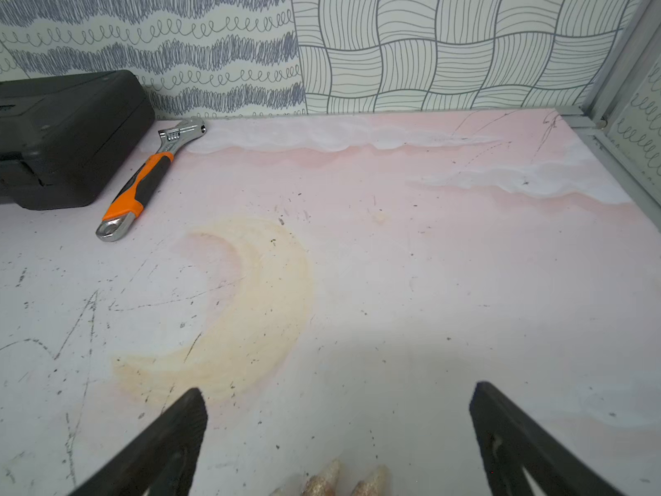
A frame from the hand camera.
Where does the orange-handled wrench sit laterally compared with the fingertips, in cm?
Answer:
left: 19.7
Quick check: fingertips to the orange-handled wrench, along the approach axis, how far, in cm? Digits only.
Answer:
19.5
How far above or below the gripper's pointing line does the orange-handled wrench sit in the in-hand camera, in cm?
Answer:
up: 0.4
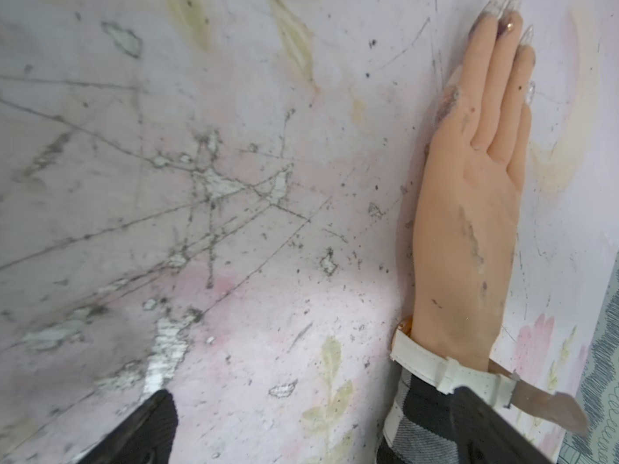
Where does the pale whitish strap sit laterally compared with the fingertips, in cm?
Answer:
right: 6.4
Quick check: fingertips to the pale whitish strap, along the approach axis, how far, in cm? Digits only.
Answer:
4.5
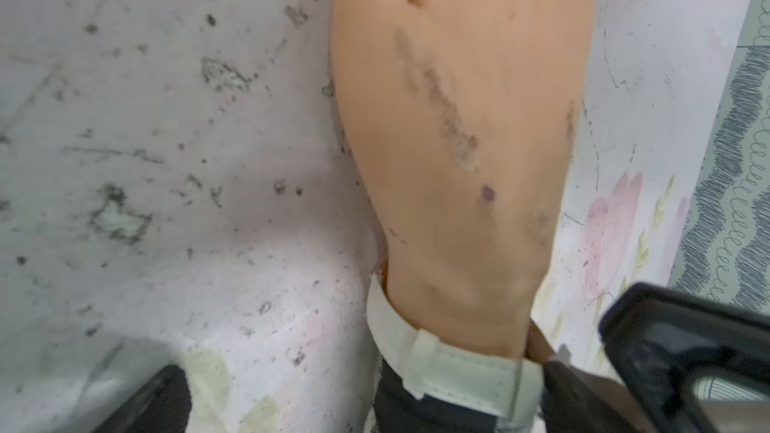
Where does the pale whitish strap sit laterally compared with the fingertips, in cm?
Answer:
right: 3.6
